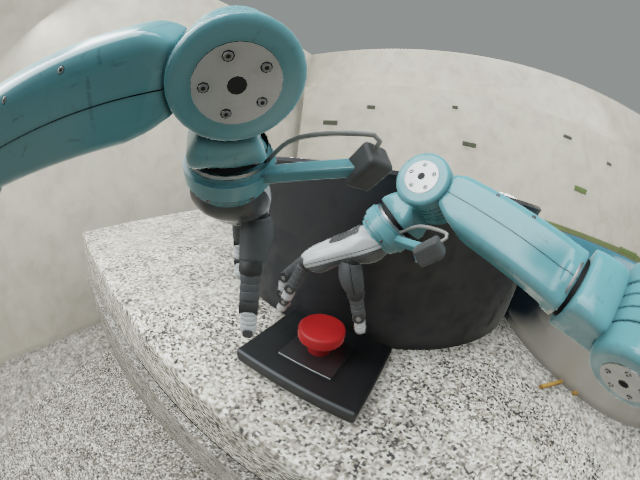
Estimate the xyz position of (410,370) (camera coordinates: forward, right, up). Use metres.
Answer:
(0.350, 0.149, -0.215)

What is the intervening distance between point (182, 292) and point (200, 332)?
0.151 meters

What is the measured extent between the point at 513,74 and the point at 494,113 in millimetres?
572

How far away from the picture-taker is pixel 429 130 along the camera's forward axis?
5.889 ft

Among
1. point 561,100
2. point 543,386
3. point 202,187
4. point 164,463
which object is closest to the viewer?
point 202,187

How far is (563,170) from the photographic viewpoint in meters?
1.254

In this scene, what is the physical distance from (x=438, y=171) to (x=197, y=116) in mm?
225

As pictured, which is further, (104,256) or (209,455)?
(104,256)

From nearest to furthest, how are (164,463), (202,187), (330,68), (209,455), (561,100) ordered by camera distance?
(202,187)
(209,455)
(164,463)
(561,100)
(330,68)

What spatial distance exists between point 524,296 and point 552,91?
90.71 inches

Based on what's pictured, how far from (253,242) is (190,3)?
6.692 ft

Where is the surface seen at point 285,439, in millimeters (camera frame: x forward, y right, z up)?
(222, -40, -234)

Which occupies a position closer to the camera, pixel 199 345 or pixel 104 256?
pixel 199 345

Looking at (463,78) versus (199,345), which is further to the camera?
(463,78)

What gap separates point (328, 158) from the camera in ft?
7.616

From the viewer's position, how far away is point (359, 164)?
13.4cm

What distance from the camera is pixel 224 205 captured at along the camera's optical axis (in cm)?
15.2

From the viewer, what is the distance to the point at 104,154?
0.988 meters

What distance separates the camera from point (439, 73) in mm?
1741

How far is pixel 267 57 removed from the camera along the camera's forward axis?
0.265 ft

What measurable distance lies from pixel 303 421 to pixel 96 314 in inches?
66.99

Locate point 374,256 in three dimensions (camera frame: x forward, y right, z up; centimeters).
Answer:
(28.3, 6.3, -1.9)

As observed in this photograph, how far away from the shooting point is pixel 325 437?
231 mm
